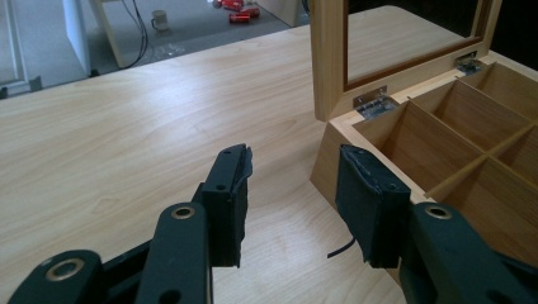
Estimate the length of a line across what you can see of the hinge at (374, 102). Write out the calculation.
True size: about 2.0 cm
Endpoints: (369, 91), (380, 114)
Size in the image = sqrt((380 - 369)^2 + (114 - 91)^2) = 25 px
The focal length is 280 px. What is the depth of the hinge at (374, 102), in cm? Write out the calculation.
Depth = focal length * true size / size in the image = 280 * 2.0 / 25 = 22.4 cm
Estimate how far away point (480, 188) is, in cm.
20.1
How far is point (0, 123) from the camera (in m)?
0.28
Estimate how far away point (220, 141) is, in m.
0.28
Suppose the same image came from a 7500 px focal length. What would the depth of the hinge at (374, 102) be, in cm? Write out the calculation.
Depth = focal length * true size / size in the image = 7500 * 2.0 / 25 = 600.0 cm
